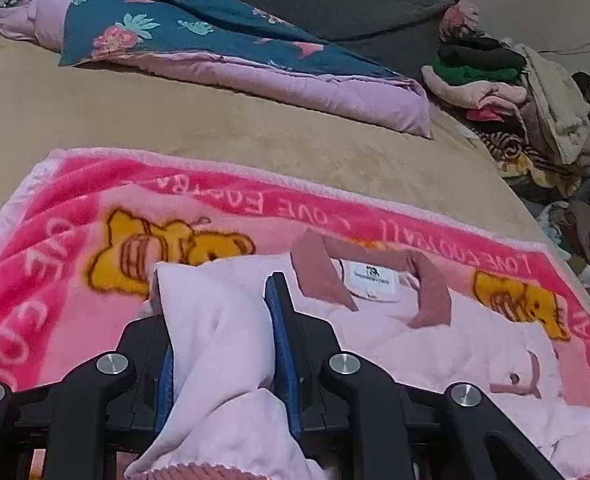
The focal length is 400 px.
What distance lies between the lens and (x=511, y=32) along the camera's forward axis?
77.35 inches

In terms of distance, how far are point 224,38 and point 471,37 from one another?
4.306ft

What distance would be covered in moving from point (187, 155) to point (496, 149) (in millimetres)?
1387

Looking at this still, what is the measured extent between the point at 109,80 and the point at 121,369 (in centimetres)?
110.7

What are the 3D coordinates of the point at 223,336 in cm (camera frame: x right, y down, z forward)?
(-1.6, 2.3, 9.4)

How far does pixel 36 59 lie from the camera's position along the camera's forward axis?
3.144 feet

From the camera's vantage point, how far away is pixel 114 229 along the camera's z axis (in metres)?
0.49

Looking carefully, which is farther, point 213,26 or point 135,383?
point 213,26

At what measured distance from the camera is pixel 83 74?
3.131 feet

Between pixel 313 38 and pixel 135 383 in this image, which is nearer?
pixel 135 383

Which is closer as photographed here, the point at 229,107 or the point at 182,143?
the point at 182,143

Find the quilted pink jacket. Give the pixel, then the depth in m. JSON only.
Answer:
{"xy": [455, 344], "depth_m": 0.412}

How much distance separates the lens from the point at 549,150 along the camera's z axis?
156.4cm

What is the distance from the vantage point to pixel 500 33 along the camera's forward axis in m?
1.97

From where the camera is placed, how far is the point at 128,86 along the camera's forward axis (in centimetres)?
95.3

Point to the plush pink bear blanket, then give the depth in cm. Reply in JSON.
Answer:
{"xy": [17, 272], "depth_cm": 36.6}

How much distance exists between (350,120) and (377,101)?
0.11 meters

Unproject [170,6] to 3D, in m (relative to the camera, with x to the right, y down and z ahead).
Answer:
(-0.392, -0.769, 1.117)

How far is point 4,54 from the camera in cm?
93.0
